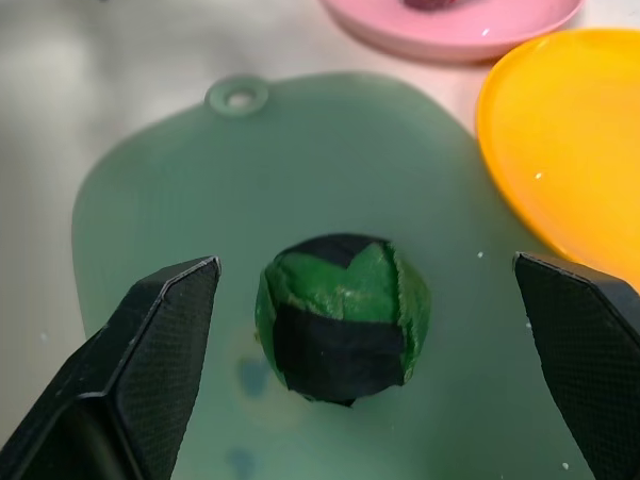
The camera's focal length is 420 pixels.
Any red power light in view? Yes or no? no
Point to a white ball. not in view
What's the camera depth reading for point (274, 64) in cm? 26.8
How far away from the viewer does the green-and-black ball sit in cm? 12.8
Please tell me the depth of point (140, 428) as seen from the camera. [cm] 6.1
